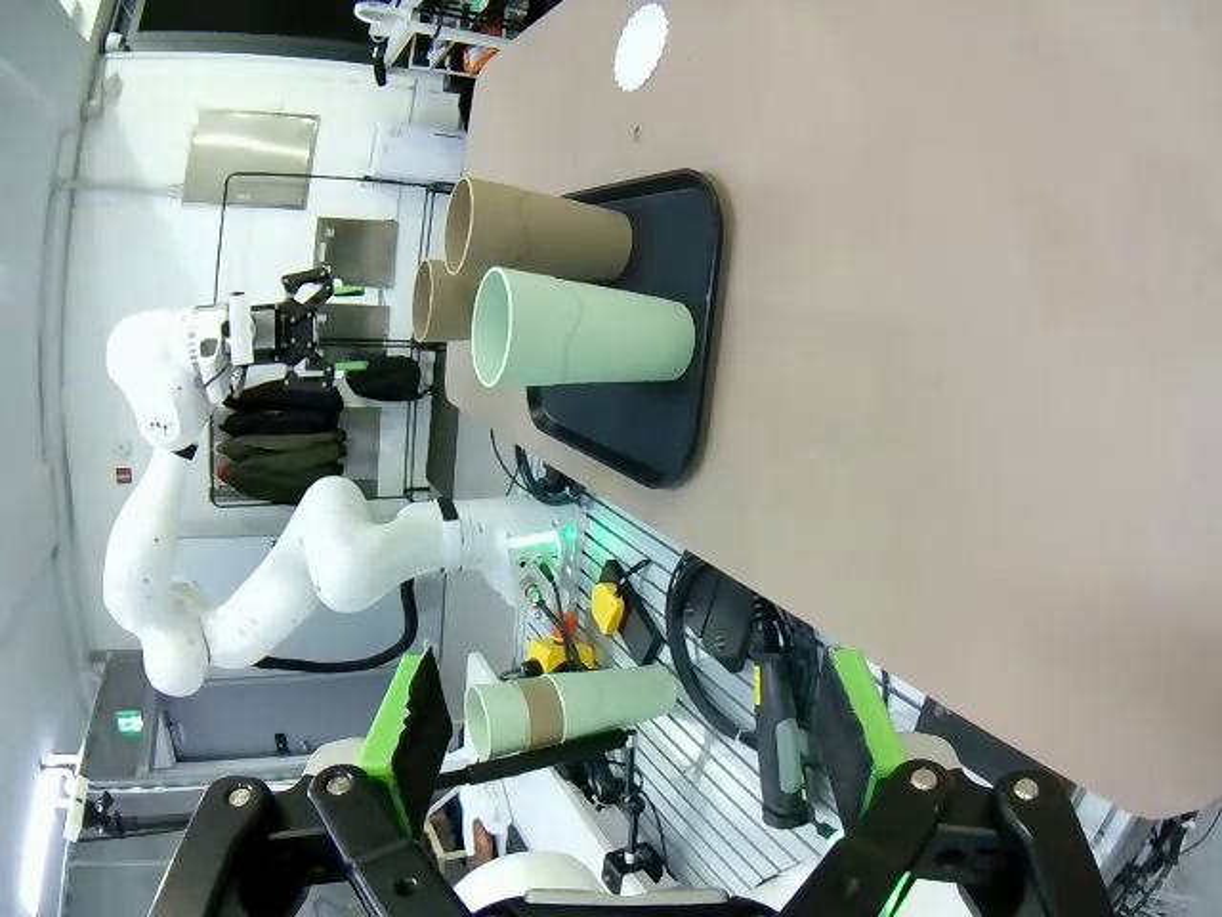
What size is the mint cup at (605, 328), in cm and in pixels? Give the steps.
Physical span ≈ 17.5 cm
Edge pixels: (472, 328), (695, 328)
Span in pixels = 695 - 472 = 223 px
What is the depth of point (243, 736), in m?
4.389
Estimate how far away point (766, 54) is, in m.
0.440
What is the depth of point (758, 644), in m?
0.659
